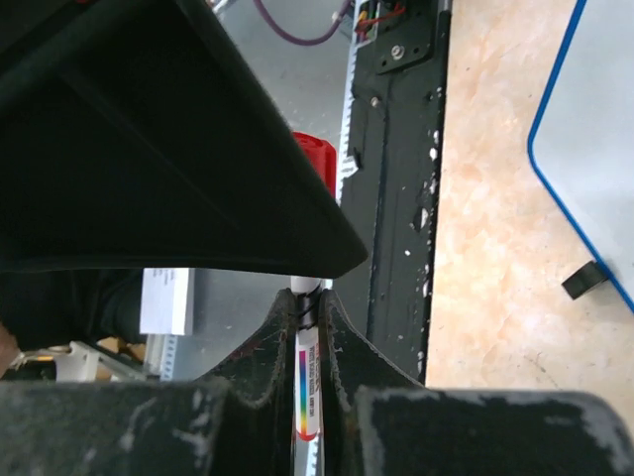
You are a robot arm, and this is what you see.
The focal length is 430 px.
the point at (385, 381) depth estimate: 3 in.
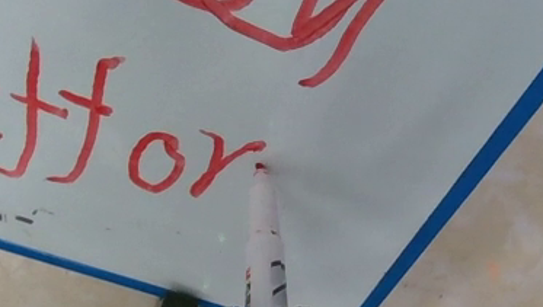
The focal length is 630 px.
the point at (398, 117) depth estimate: 7 in.
